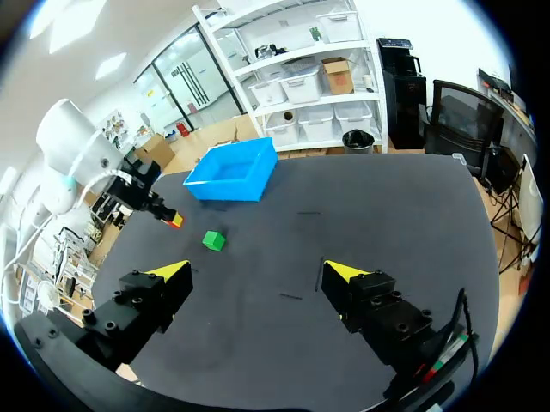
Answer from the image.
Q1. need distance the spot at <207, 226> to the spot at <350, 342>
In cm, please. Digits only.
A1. 38.6

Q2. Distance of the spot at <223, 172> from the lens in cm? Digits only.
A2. 56.7

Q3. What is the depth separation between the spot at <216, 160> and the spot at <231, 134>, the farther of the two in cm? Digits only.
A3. 211.2

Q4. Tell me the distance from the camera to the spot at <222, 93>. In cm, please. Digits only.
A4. 315.1

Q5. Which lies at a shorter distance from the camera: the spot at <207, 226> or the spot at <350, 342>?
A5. spot at <350, 342>

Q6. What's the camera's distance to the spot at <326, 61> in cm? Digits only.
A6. 111.1

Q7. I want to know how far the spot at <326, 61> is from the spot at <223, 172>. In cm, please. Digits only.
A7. 135.4

